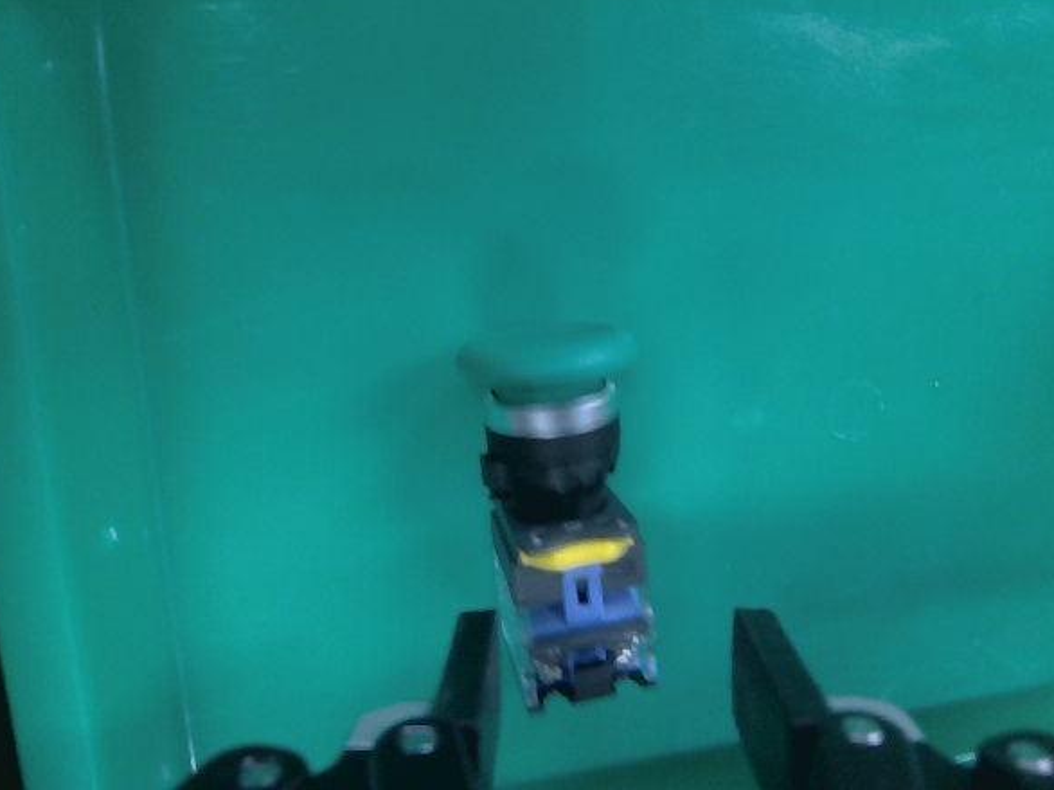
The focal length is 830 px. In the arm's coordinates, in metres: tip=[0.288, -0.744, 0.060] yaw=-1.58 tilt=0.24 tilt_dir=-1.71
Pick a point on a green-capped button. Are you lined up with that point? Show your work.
Green-capped button: at (533, 362)
Where the gripper would land: (588, 619)
Error right in the picture ≈ -0.009 m
Error up in the picture ≈ 0.055 m
Picture right, in the arm's axes = (cos(yaw), sin(yaw)) = (cos(-1.58), sin(-1.58)) = (-0.009, -1.000)
Picture up, in the arm's axes = (-sin(yaw), cos(yaw)) = (1.000, -0.009)
Move = error right × picture right + error up × picture up = -0.009 × (-0.009, -1.000) + 0.055 × (1.000, -0.009) = (0.055, 0.009) m
New position = tip + move = (0.288, -0.744) + (0.055, 0.009) = (0.343, -0.735) m
Distance to move = √(0.055² + 0.009²) = 0.056 m
Lined up (within 0.02 m)? 0.056 ≥ 0.02, so no
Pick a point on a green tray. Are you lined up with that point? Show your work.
Green tray: at (285, 161)
Where the gripper would land: (588, 619)
Error right in the picture ≈ -0.060 m
Error up in the picture ≈ 0.100 m
Picture right, in the arm's axes = (cos(yaw), sin(yaw)) = (cos(-1.58), sin(-1.58)) = (-0.009, -1.000)
Picture up, in the arm's axes = (-sin(yaw), cos(yaw)) = (1.000, -0.009)
Move = error right × picture right + error up × picture up = -0.060 × (-0.009, -1.000) + 0.100 × (1.000, -0.009) = (0.101, 0.059) m
New position = tip + move = (0.288, -0.744) + (0.101, 0.059) = (0.389, -0.685) m
Distance to move = √(0.101² + 0.059²) = 0.117 m
Lined up (within 0.02 m)? 0.117 ≥ 0.02, so no
